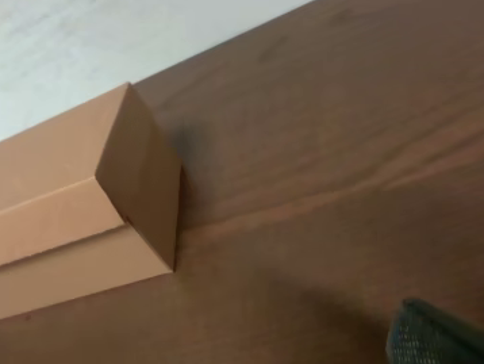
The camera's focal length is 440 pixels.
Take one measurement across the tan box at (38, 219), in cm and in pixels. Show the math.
Actual size ~ 15.1 cm
Opposite edges: (3, 141), (74, 298)
Size in pixels = sqrt((74 - 3)**2 + (298 - 141)**2) = 172 px
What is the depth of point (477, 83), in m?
0.317
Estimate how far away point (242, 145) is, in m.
0.402
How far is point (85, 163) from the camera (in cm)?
28.9
